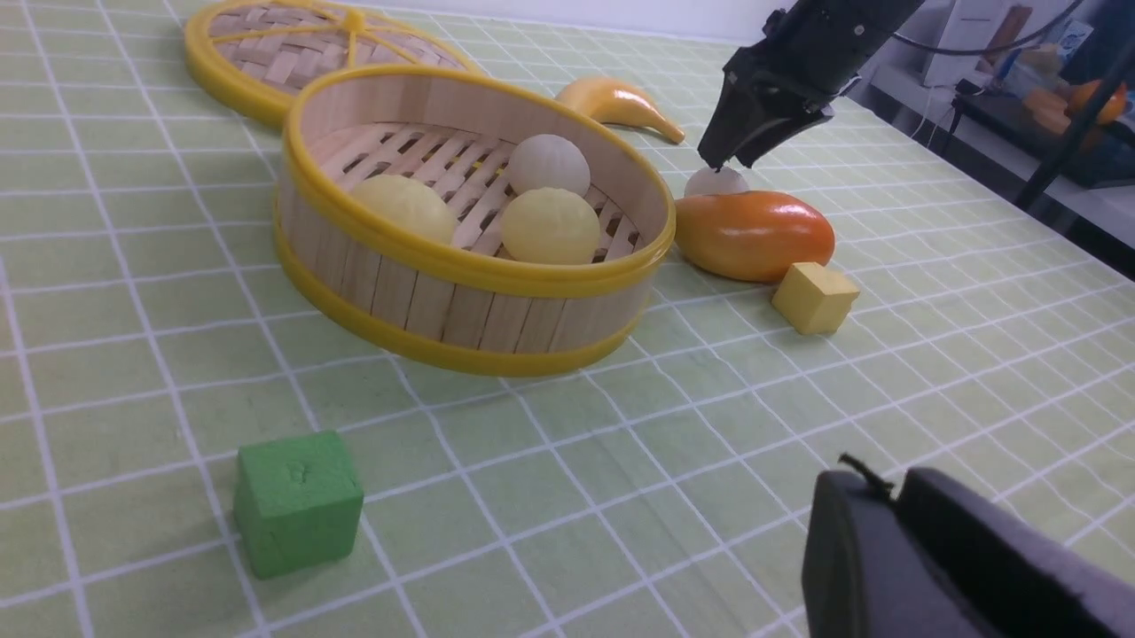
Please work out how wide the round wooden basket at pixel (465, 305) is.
195mm, roughly.
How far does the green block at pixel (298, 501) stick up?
Its top is 34mm up.
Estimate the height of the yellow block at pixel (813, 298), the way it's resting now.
It's 33mm tall.
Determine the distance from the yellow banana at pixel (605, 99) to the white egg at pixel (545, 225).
I get 287mm.
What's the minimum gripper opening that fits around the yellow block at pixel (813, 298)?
48mm or so.
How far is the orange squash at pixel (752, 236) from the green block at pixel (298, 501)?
357mm or so.
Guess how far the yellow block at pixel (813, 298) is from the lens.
The depth is 521mm.
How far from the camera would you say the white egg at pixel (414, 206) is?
394mm.
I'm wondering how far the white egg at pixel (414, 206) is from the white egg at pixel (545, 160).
Straight line: 114mm.
